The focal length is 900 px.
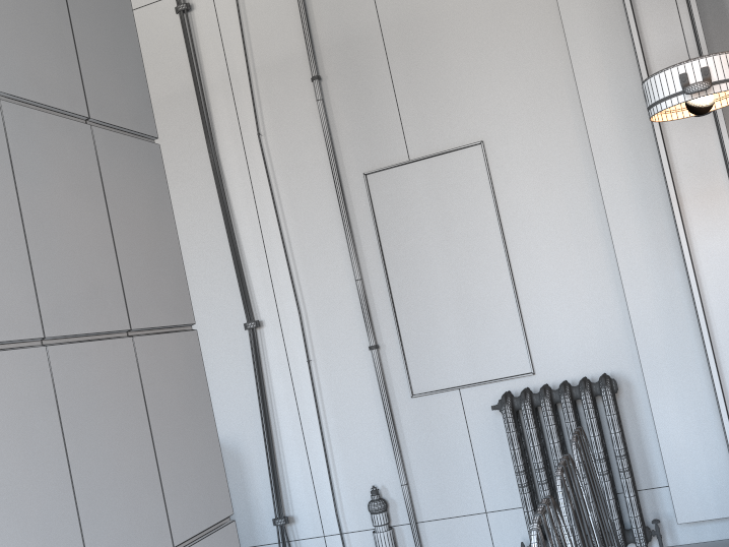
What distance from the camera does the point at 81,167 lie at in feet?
10.8

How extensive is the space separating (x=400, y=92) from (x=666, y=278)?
182cm

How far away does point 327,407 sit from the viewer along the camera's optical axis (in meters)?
5.35

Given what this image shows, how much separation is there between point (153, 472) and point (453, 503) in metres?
2.31

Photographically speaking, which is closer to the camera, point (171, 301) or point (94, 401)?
point (94, 401)

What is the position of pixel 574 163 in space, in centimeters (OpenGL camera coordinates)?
(114, 60, -494)

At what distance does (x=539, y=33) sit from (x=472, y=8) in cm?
41

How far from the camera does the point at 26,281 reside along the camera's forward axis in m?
2.86

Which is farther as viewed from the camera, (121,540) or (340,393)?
(340,393)

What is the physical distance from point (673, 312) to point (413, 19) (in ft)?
7.18

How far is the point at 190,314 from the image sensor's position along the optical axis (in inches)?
150

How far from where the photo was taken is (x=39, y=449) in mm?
2729

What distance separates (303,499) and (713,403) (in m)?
2.39

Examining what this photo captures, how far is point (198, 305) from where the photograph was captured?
18.4 feet

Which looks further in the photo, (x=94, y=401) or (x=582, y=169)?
(x=582, y=169)

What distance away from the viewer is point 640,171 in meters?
4.67

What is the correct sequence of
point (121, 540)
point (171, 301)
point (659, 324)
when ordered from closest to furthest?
point (121, 540)
point (171, 301)
point (659, 324)

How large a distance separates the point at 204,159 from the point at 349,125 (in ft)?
3.16

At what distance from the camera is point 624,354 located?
485 centimetres

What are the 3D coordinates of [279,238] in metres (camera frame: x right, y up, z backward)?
(-0.51, 0.21, -5.45)

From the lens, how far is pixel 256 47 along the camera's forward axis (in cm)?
550

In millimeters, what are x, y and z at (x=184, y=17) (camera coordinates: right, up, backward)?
(-1115, 1578, -5585)

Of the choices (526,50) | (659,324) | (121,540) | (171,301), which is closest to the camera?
(121,540)
